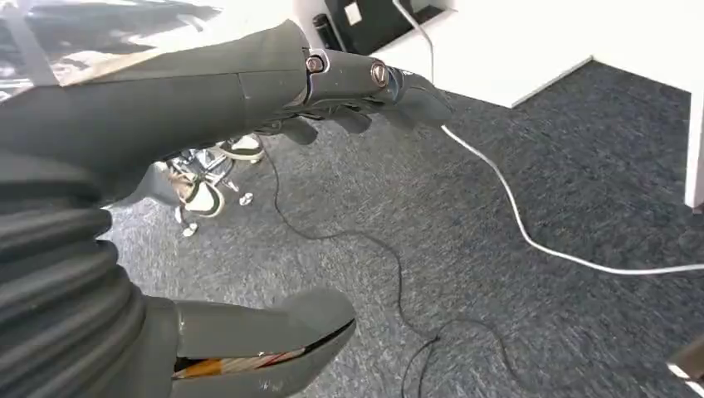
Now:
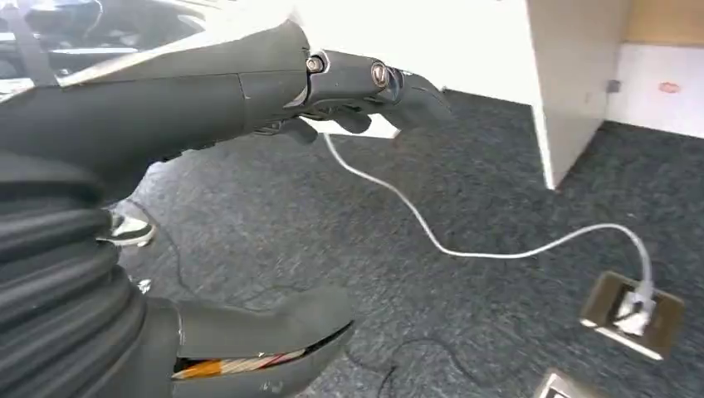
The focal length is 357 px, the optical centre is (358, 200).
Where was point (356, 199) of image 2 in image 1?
[452, 164]
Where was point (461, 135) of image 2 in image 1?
[593, 118]
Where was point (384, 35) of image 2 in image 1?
out of view
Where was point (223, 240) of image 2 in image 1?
[319, 174]
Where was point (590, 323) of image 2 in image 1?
[681, 373]
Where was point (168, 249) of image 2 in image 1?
[272, 172]
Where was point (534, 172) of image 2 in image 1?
[673, 180]
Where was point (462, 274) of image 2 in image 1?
[540, 270]
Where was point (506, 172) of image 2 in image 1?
[635, 172]
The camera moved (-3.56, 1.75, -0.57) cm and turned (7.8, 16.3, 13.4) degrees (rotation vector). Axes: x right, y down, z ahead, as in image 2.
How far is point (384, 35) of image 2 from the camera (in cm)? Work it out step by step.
In image 1: out of view, so can't triangulate
Estimated depth ≈ 122.8 cm
